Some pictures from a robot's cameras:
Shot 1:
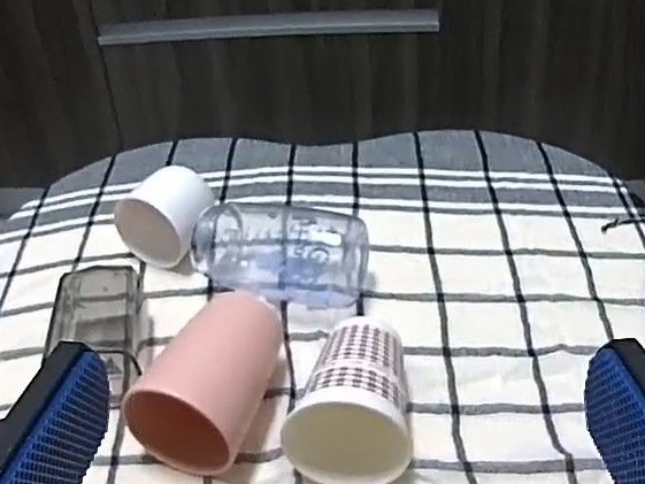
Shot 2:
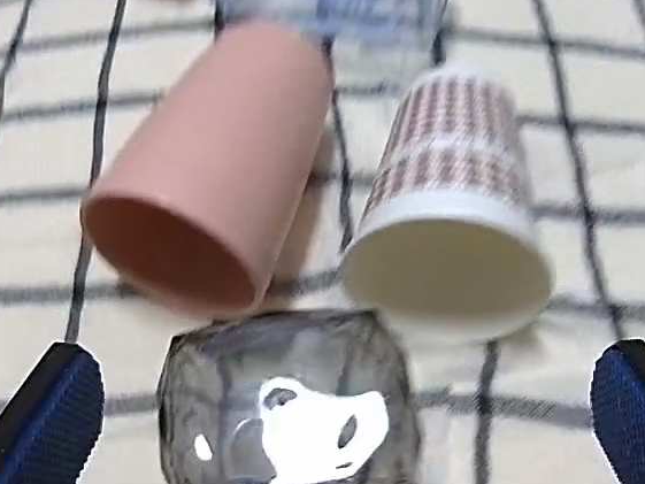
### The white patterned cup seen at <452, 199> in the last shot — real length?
~0.092 meters

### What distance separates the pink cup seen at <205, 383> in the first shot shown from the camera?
~0.376 meters

